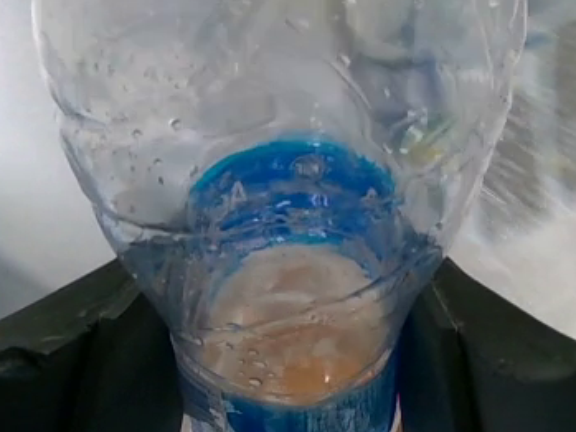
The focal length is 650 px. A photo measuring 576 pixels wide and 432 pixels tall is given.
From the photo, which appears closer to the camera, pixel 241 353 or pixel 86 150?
pixel 241 353

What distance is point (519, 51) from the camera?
0.244 m

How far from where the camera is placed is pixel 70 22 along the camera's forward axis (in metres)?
0.186

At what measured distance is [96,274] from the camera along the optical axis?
10.8 centimetres

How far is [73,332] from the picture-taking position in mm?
83

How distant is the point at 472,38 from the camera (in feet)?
0.747

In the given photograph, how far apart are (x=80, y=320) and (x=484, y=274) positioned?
26.3 centimetres

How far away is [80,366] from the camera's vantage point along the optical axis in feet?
0.254

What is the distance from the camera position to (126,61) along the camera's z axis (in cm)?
19.5

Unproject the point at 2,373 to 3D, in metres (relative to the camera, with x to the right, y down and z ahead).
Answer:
(-0.025, 0.014, 0.060)

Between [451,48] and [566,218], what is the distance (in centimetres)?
13.6

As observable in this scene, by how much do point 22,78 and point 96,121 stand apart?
0.96 inches

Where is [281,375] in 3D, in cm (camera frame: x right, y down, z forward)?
(-0.1, 2.4, 10.1)

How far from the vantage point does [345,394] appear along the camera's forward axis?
10.4cm

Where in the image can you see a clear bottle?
(281, 56)

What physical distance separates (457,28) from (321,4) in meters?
0.055

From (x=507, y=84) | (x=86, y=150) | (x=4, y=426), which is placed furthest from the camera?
(x=507, y=84)

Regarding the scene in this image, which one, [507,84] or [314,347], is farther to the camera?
[507,84]
